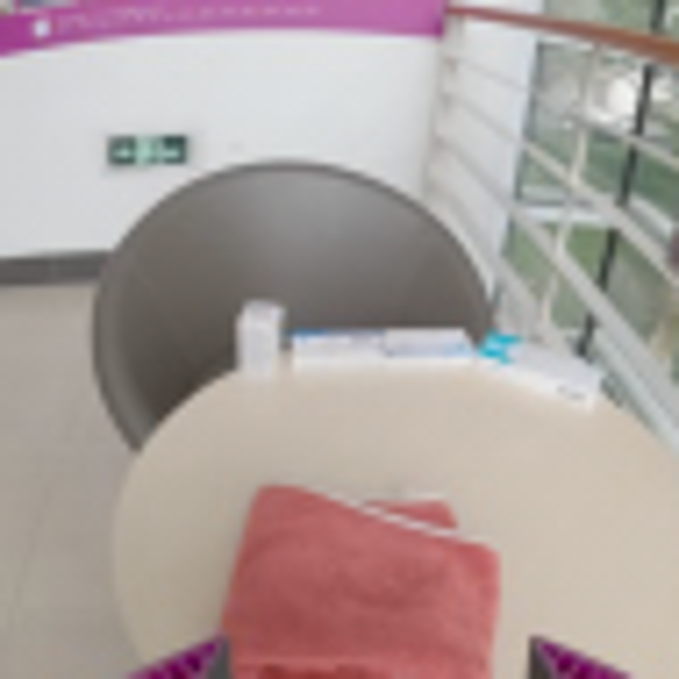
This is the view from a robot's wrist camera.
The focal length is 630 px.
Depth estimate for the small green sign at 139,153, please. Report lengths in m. 2.355
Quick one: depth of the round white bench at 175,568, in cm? 48.1
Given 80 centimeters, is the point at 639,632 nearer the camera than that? Yes.
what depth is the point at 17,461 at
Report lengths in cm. 162.7
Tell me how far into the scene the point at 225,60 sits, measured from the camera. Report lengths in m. 2.198
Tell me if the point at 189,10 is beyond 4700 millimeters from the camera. No.
